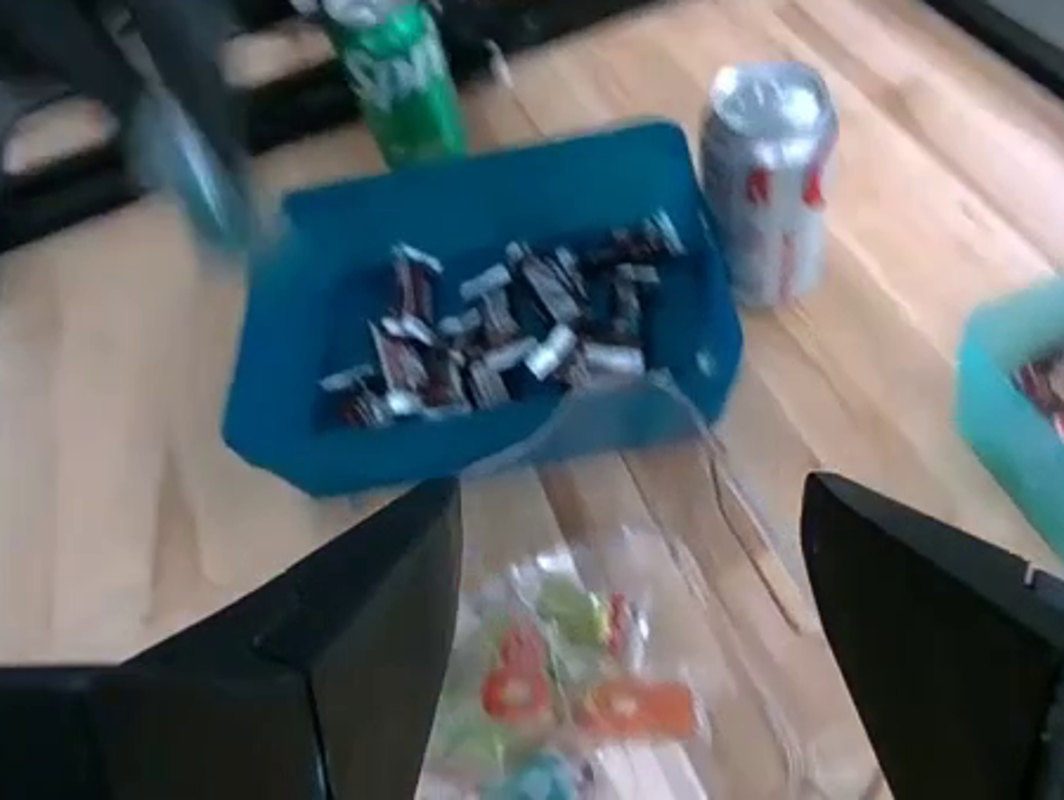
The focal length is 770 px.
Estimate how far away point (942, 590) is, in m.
0.07
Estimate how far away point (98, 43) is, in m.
0.18
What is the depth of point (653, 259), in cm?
46.3
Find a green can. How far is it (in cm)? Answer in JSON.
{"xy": [381, 36], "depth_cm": 46.3}
